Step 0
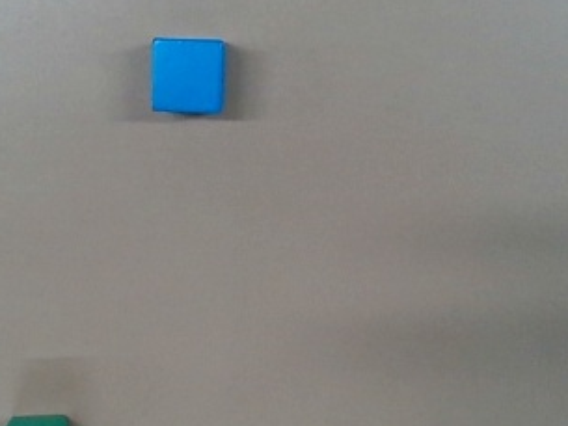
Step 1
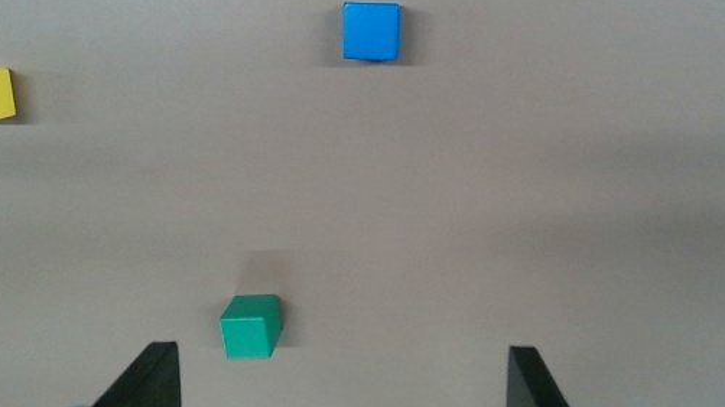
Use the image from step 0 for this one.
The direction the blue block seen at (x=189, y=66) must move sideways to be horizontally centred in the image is right.
